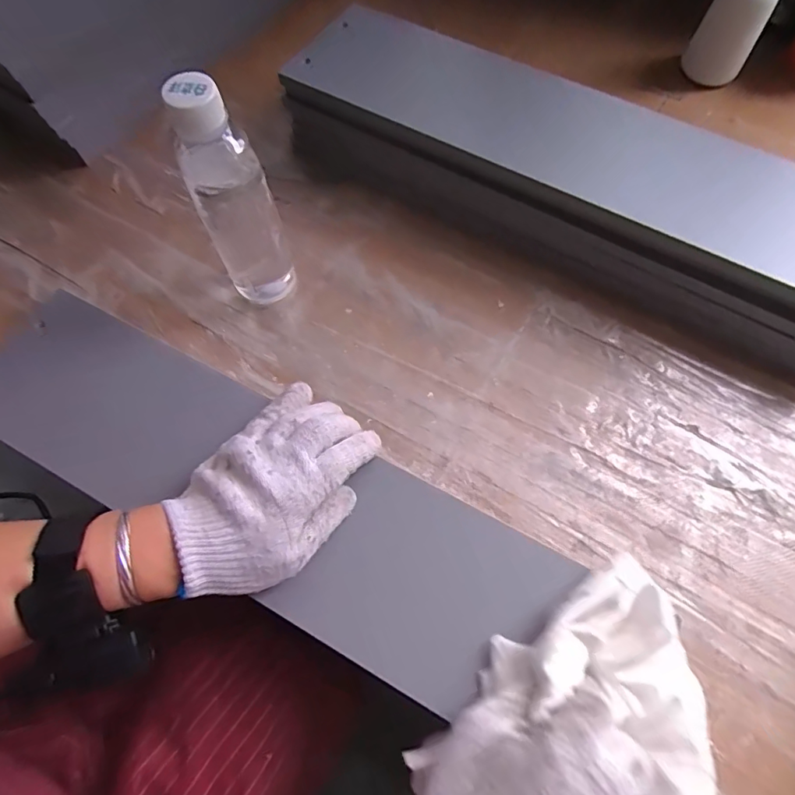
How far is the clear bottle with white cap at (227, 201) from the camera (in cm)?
36.3
